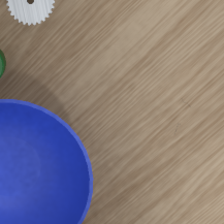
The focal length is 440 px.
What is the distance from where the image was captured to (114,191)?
42.4cm

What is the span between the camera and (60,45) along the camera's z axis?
386 mm

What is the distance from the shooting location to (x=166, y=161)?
1.393ft

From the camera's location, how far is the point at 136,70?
401 millimetres

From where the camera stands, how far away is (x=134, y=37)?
395 mm

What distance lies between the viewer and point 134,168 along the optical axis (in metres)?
0.42

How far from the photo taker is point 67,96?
1.301ft

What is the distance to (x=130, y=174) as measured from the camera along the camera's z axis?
422mm
